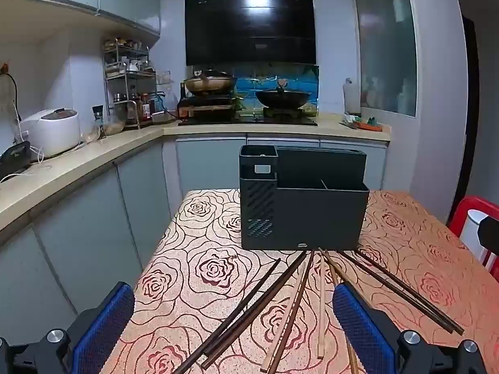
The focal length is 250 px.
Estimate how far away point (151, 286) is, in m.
0.341
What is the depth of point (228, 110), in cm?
129.6
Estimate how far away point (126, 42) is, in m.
1.132
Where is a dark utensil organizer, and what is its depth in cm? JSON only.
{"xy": [302, 198], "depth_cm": 36.2}
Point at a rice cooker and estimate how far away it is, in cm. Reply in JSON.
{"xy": [52, 132], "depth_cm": 77.9}
